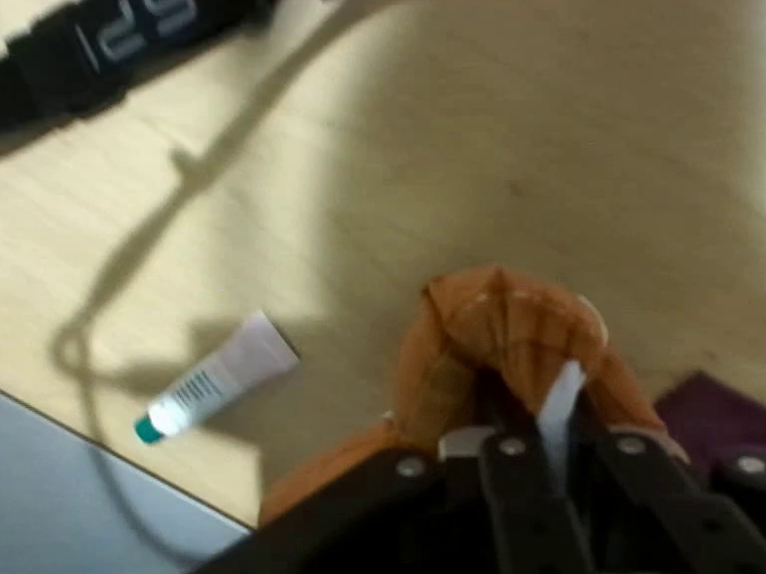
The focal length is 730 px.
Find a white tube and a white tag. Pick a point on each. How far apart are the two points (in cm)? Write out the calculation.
White tube: at (226, 374), depth: about 27.2 cm
White tag: at (558, 395), depth: about 14.7 cm
Offset across the image: about 9.7 cm
Depth offset = 27.2 - 14.7 = 12.5 cm
Total distance = sqrt(offset across the image^2 + depth offset^2) = sqrt(9.7^2 + 12.5^2) = 15.8 cm
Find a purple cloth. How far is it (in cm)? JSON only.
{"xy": [756, 426], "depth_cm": 26.0}
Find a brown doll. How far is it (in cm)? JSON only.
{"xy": [505, 323], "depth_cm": 15.8}
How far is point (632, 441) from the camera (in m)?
0.132
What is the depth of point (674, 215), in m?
0.243
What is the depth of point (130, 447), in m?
0.300
